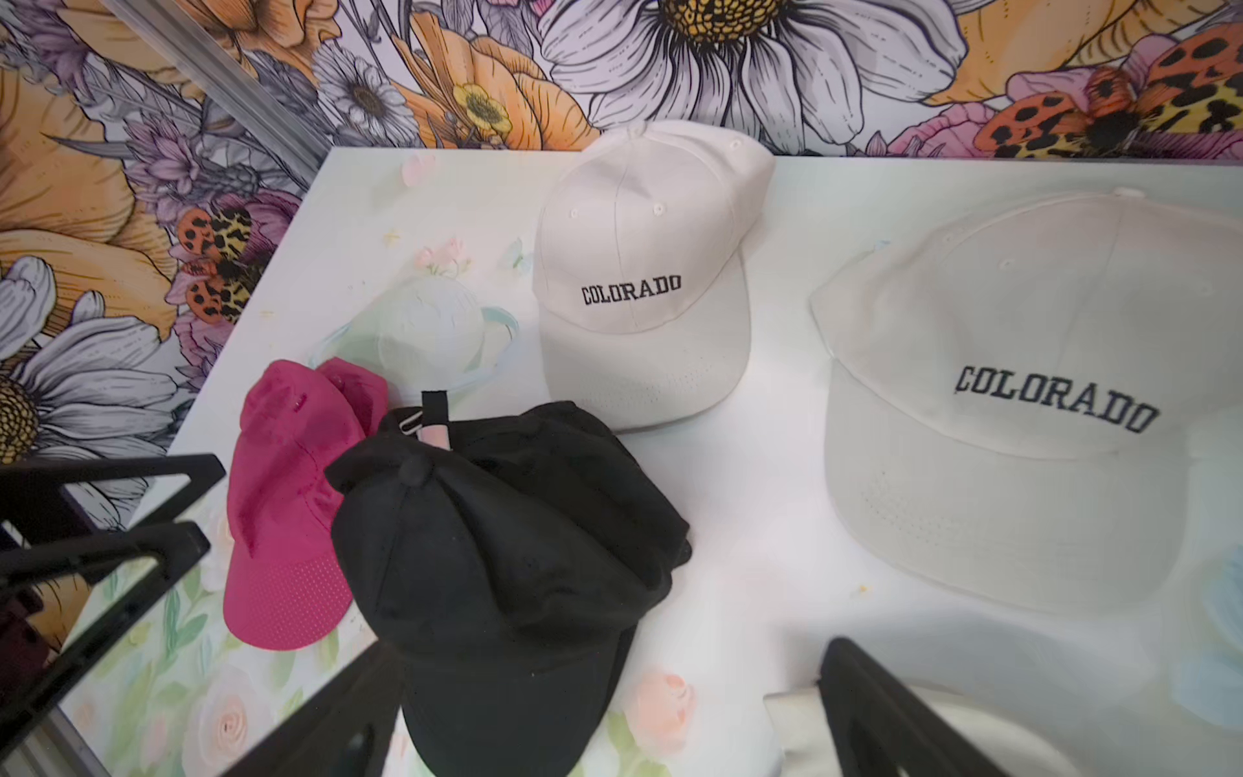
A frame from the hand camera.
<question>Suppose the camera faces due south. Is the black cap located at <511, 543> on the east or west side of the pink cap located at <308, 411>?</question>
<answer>West.</answer>
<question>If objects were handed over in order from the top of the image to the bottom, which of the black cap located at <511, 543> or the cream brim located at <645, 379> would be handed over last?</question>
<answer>The black cap.</answer>
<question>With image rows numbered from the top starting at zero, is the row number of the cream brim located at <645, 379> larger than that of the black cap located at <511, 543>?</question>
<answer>No.</answer>
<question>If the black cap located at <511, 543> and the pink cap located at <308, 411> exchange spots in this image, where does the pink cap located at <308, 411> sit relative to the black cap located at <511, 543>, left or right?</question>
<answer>Right.</answer>
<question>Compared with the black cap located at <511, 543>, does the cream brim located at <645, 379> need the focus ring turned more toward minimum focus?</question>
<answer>No.</answer>
